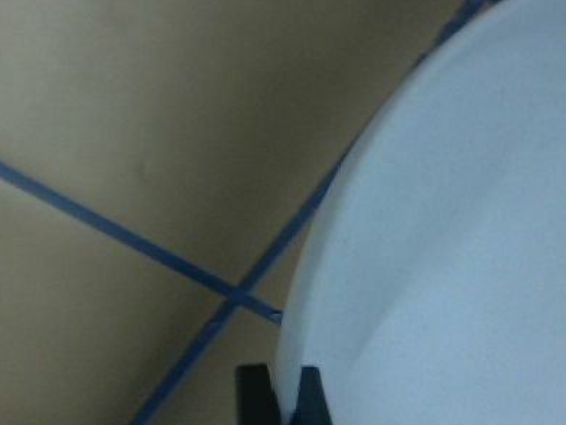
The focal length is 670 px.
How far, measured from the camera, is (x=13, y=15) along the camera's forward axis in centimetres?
28.5

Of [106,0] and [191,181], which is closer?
[106,0]

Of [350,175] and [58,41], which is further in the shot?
[58,41]

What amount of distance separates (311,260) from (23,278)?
21.2 centimetres

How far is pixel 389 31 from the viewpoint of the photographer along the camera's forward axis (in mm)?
319

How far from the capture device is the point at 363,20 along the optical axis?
315 mm

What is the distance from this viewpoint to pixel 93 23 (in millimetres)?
293

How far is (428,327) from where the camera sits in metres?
0.21

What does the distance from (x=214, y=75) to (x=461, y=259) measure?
0.506 feet

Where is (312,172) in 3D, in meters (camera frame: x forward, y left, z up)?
(0.343, -0.015, 0.020)

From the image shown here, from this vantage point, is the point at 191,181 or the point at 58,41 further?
the point at 191,181

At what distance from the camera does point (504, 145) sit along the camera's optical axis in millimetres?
216

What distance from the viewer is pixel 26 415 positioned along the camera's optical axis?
1.239 feet

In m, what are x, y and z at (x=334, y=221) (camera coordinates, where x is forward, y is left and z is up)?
(0.191, -0.014, -0.003)

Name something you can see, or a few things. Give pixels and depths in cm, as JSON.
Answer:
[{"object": "plate", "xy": [510, 265], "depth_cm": 21.2}]

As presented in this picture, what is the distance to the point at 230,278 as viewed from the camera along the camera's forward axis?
1.183 feet

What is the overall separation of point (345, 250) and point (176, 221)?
15.7 centimetres

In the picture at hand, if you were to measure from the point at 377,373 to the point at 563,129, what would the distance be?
96mm
